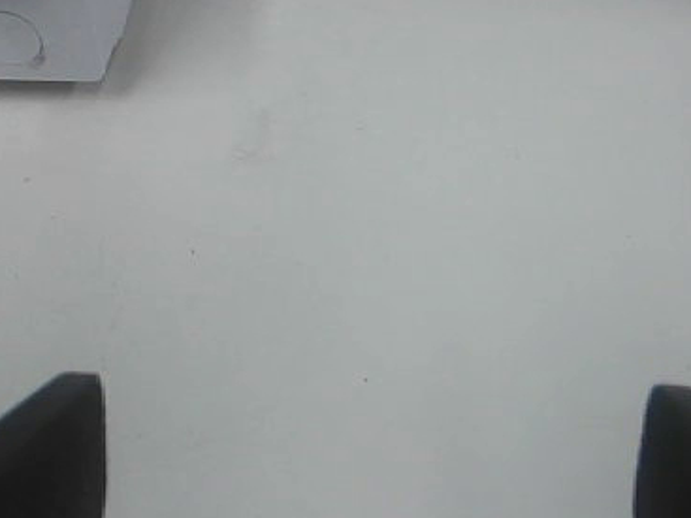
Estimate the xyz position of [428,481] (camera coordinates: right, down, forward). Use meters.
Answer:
(0.034, 0.090, 0.387)

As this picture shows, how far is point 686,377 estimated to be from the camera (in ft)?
1.38

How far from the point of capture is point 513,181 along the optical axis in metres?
0.50

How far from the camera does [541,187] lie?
19.50 inches

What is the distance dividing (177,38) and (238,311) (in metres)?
0.21

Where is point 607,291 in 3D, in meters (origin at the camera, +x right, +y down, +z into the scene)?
(0.126, 0.015, 0.451)

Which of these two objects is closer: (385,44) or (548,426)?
(548,426)

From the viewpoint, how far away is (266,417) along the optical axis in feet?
1.33

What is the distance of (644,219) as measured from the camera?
48.2 centimetres

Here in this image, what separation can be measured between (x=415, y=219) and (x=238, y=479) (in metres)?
0.16

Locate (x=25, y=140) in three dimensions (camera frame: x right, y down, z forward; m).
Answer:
(-0.172, -0.064, 0.514)

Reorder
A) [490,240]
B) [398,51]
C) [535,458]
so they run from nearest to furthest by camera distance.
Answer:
[535,458]
[490,240]
[398,51]

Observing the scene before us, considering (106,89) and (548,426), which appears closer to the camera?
(548,426)

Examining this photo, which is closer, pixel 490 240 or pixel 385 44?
pixel 490 240

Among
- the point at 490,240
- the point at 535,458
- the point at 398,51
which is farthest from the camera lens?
the point at 398,51

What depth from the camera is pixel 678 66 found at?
565 mm

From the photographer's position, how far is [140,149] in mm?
510

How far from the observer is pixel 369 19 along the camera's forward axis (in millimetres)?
588

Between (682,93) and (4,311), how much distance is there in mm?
390

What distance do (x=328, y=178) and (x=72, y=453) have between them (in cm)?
39.8

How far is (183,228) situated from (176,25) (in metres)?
0.17

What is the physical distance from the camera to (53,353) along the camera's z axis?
426 millimetres
